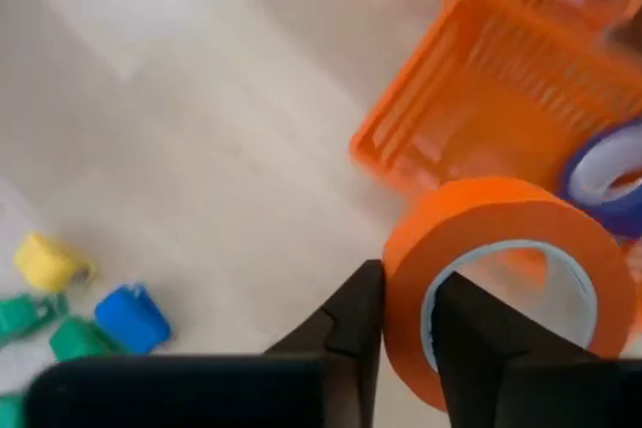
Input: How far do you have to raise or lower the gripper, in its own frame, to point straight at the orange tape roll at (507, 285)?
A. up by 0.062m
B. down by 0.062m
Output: B.
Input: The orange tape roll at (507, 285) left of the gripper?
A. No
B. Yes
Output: A.
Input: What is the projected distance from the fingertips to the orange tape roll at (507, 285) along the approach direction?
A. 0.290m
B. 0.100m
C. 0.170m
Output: B.
